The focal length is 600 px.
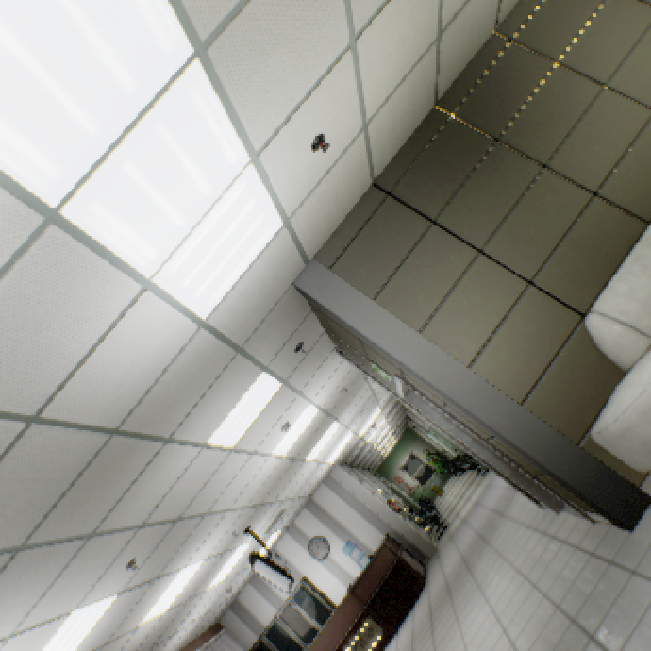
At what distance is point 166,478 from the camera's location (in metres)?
5.98

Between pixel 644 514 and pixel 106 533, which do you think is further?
pixel 106 533

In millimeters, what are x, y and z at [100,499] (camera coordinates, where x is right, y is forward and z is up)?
(-1825, 4946, -1382)

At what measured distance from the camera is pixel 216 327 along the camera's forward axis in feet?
15.5

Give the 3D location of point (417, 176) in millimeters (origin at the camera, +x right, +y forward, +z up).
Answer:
(859, 5610, 1418)

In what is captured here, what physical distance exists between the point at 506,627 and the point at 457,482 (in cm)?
2042

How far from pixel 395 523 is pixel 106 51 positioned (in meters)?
15.6

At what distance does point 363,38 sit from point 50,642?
623 centimetres

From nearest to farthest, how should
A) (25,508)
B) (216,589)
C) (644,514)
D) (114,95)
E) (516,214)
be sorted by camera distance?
(114,95), (25,508), (644,514), (516,214), (216,589)

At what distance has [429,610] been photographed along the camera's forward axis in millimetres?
10872

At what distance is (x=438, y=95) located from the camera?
18.5ft

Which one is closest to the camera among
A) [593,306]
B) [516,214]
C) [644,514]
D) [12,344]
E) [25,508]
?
[12,344]

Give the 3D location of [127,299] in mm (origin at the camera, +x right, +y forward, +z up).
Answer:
(-1153, 3453, 164)

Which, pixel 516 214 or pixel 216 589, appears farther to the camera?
pixel 216 589

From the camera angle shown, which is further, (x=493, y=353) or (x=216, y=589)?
(x=216, y=589)

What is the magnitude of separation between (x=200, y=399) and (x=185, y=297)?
5.44 feet

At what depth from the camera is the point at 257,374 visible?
632 cm

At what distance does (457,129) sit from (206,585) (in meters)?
9.55

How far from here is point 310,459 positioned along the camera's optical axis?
12.6 metres

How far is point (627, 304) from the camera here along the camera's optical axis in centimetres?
489

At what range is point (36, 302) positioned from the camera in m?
2.83

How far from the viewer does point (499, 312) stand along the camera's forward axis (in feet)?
17.1

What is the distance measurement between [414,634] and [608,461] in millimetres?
7131
